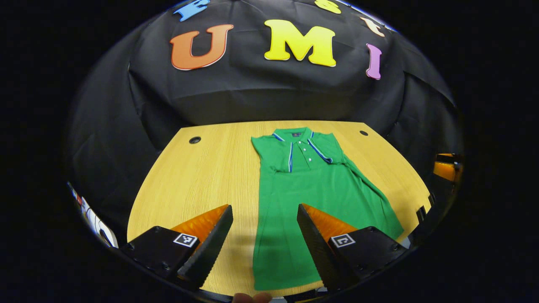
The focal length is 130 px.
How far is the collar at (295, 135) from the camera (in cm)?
52.0
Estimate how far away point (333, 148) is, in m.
0.442
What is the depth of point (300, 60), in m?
0.437
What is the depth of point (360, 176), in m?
0.316
